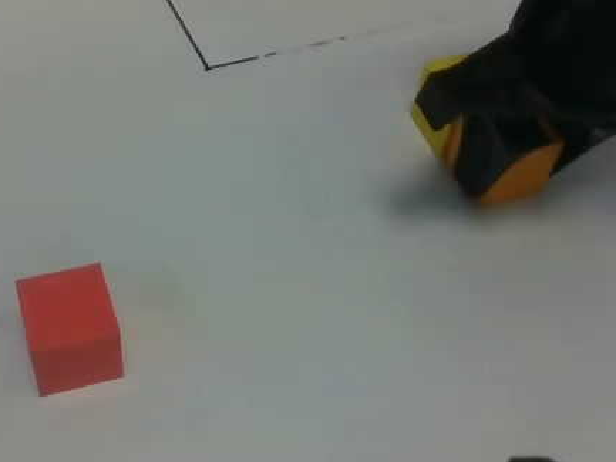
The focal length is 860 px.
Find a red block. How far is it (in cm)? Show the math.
Pixel: (67, 306)
Endpoints: (58, 272), (84, 386)
Apparent span = sqrt((84 - 58)^2 + (386 - 272)^2) = 117 px
Real span ≈ 5.4 cm
Depth = focal length * real span / apparent span = 860 * 5.4 / 117 = 39.7 cm
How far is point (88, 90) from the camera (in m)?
0.531
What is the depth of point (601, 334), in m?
0.434
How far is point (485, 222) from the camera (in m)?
0.476
